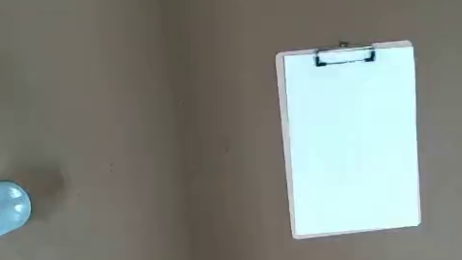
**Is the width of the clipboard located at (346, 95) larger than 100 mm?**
Yes.

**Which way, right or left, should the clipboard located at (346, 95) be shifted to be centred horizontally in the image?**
Left.

